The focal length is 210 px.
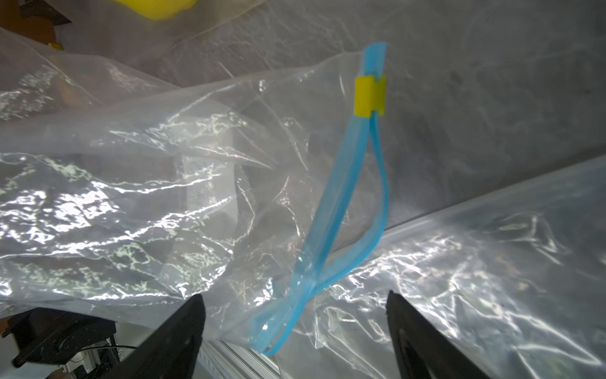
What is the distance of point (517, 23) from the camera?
94mm

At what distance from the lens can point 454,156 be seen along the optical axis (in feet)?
0.38

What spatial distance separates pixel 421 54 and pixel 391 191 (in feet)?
0.24

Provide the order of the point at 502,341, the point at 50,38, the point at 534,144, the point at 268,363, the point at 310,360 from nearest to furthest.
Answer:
1. the point at 534,144
2. the point at 502,341
3. the point at 310,360
4. the point at 268,363
5. the point at 50,38

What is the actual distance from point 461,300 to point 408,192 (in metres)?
0.07

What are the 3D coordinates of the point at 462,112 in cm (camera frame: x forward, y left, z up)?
(11.1, -8.7, 3.5)

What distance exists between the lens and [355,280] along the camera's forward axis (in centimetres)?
16.8

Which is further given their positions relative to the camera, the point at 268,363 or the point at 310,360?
the point at 268,363

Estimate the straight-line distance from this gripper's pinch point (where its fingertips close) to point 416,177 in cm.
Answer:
9.7

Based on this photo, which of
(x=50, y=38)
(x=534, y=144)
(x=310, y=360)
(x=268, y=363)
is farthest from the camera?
(x=50, y=38)

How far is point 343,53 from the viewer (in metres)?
0.14

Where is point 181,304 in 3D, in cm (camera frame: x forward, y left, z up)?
(27.4, 14.8, -14.3)

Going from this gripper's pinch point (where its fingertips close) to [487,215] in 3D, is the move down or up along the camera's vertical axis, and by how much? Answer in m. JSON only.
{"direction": "up", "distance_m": 0.035}

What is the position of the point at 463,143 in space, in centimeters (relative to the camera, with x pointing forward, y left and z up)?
(11.4, -9.0, 2.1)

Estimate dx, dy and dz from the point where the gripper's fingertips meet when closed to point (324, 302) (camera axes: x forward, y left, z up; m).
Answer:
(0.094, -0.025, -0.047)

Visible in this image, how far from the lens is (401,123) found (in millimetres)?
127

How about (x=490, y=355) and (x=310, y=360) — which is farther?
(x=310, y=360)

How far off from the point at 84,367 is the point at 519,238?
0.49 m

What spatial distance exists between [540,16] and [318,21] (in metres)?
0.11

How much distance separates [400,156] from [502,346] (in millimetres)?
120

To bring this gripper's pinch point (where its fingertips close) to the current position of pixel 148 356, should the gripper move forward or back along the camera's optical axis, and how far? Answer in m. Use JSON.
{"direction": "back", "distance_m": 0.032}

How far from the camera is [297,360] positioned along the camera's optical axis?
228 mm

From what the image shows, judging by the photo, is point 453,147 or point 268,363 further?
point 268,363

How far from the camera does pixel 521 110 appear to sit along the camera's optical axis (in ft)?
0.33

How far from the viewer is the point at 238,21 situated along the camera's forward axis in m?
0.17

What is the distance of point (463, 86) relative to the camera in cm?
10.9

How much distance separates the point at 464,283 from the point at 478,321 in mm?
24
